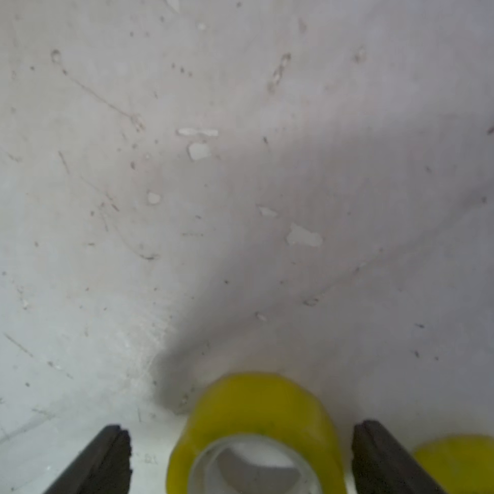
- alignment offset from the gripper's centerline to the yellow tape roll at (257, 471): 1 centimetre right / 2 centimetres down.
